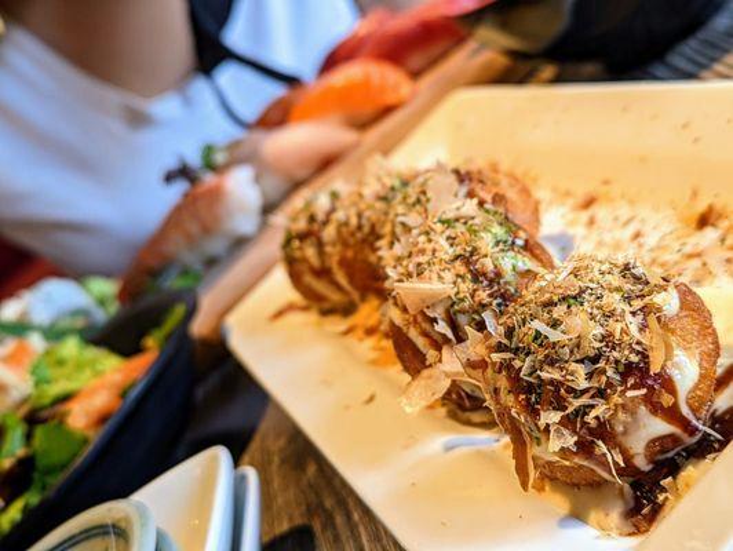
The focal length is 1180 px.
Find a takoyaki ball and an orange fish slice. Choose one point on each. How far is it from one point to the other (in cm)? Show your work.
Takoyaki ball: at (601, 372), depth ~ 24.0 cm
Orange fish slice: at (354, 92), depth ~ 47.5 cm
Offset across the image ~ 10.7 cm
Depth offset = 47.5 - 24.0 = 23.5 cm
Total distance = sqrt(offset across the image**2 + depth offset**2) = sqrt(10.7**2 + 23.5**2) = 25.8 cm
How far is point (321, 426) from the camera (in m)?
0.295
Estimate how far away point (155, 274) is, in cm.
49.7
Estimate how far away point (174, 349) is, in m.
0.344
